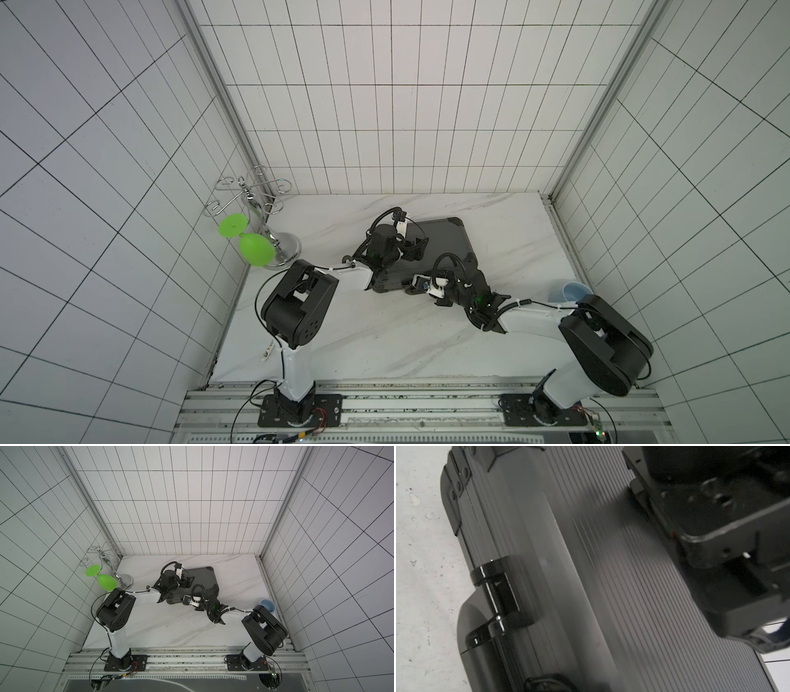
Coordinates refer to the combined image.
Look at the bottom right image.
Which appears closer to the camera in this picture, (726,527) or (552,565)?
(726,527)

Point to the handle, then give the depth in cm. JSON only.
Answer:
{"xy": [478, 655], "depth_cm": 12.1}

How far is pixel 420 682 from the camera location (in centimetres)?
12.4

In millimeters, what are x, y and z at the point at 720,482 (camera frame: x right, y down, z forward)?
(49, -32, 96)

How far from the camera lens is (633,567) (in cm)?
13.7

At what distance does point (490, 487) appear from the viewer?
11.7cm

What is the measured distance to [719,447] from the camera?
93 mm

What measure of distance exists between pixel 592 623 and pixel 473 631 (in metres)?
0.072

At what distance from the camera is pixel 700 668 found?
15.0cm

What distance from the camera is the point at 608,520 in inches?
5.42

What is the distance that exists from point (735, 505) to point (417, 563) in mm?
180

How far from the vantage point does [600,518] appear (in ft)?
0.435

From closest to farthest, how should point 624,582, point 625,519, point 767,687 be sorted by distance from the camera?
point 624,582
point 625,519
point 767,687

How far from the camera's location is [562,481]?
122 mm

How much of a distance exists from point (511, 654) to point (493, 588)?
0.120 feet

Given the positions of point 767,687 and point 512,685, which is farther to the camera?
point 767,687

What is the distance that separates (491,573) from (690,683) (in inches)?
4.94

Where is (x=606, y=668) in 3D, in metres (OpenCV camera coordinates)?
(0.005, 0.038, 0.094)
